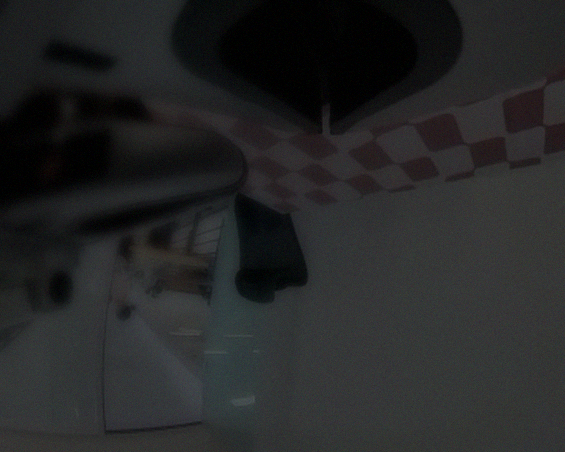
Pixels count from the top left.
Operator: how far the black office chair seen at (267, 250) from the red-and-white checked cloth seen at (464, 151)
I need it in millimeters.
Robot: ~889 mm
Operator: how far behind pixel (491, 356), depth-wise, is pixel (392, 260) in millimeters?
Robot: By about 425 mm.
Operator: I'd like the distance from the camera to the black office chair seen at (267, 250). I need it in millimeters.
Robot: I'd say 1087 mm.
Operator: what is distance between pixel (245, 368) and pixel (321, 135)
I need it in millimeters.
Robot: The distance is about 1524 mm.
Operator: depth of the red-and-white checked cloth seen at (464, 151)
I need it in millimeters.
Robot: Approximately 324 mm.
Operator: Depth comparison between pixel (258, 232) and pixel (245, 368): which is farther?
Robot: Looks like pixel (245, 368).
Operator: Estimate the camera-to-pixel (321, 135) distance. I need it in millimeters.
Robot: 390 mm.
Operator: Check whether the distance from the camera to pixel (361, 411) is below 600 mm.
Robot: no
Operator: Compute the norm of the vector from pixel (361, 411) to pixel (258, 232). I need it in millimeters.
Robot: Somewhere around 949 mm.
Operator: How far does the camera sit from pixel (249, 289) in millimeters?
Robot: Pixel (249, 289) sits about 1054 mm away.
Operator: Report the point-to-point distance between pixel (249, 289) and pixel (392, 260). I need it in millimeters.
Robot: The distance is about 660 mm.
